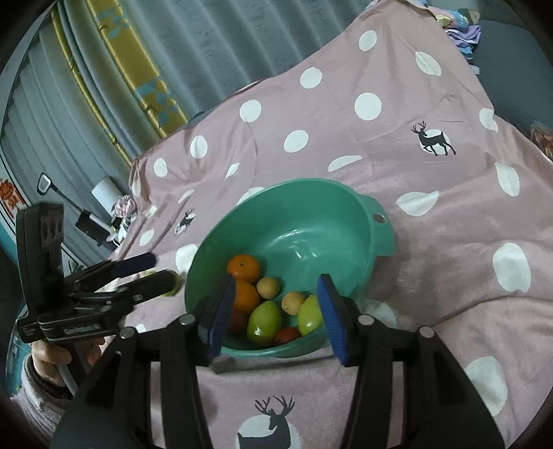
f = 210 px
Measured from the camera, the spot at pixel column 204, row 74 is 786 millimetres away.
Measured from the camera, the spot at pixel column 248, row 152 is 565 millimetres away.
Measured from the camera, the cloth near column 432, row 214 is 216 millimetres away.
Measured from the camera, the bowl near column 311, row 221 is 274 millimetres away.
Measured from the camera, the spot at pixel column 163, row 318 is 300 millimetres away.
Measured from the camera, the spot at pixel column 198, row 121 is 607 millimetres away.
